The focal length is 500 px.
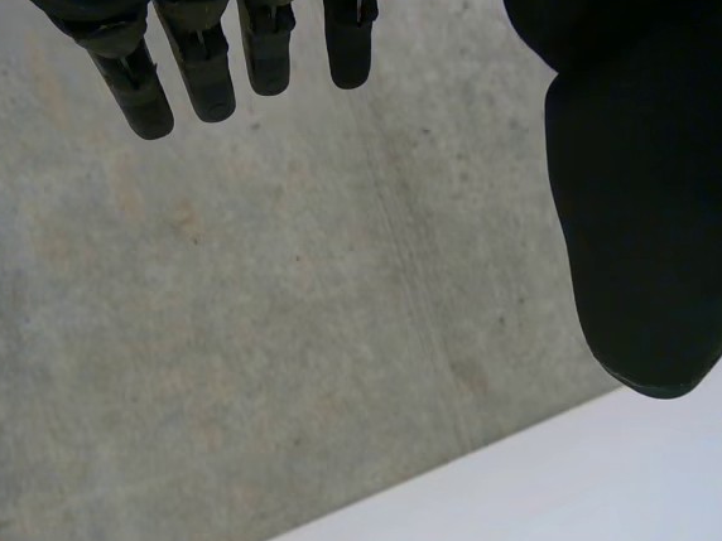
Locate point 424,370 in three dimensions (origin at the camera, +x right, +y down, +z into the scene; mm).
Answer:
(83, 130, 645)

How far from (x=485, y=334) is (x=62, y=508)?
549 mm

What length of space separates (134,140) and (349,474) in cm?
48.3

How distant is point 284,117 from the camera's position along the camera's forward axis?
24.29 inches

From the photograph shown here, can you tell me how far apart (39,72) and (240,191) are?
10.13 inches

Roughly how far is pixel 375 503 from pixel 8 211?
0.547 meters

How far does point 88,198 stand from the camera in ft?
1.881

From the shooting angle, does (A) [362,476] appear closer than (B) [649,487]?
No

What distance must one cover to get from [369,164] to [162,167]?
251 mm

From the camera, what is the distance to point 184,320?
590 mm

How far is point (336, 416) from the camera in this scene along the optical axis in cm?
62.1

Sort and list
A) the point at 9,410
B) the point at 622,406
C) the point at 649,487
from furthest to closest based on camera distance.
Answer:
1. the point at 622,406
2. the point at 9,410
3. the point at 649,487

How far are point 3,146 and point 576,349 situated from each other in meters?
0.758

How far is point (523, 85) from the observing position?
680mm

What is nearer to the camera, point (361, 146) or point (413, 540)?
point (413, 540)

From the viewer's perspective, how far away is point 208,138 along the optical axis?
59.9 centimetres

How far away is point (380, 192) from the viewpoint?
0.639m

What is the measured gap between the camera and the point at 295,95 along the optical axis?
620 mm

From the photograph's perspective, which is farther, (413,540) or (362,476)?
(362,476)

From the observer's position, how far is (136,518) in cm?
57.6

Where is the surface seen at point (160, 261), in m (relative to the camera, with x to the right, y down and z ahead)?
(-0.236, -0.010, 0.586)

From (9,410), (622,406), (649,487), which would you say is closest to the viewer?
(649,487)

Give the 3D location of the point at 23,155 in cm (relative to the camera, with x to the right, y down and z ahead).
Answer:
(-38.1, -13.0, 56.2)
